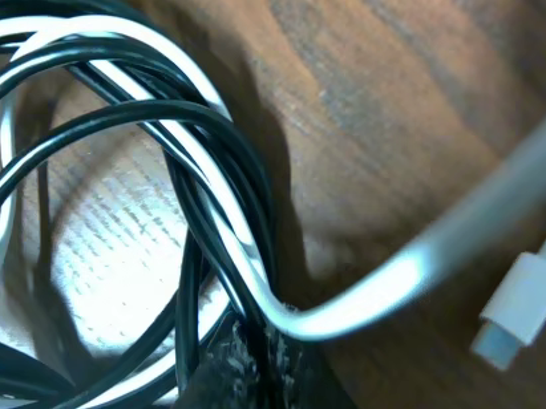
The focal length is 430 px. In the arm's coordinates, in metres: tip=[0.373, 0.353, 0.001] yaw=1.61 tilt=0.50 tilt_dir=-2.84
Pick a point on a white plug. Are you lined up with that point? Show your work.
White plug: pixel (520, 304)
Spot straight below the gripper: (260, 350)
Error right in the picture ≈ 0.054 m
Error up in the picture ≈ 0.014 m
Picture right, in the arm's axes = (cos(yaw), sin(yaw)) = (cos(1.61), sin(1.61)) = (-0.039, 0.999)
Picture up, in the arm's axes = (-sin(yaw), cos(yaw)) = (-0.999, -0.039)
Move = error right × picture right + error up × picture up = 0.054 × (-0.039, 0.999) + 0.014 × (-0.999, -0.039) = (-0.016, 0.053) m
Target = tip + move = (0.373, 0.353) + (-0.016, 0.053) = (0.357, 0.406) m
Distance to move = √((-0.016)² + 0.053²) = 0.055 m
Lined up (within 0.02 m)? 0.055 ≥ 0.02, so no
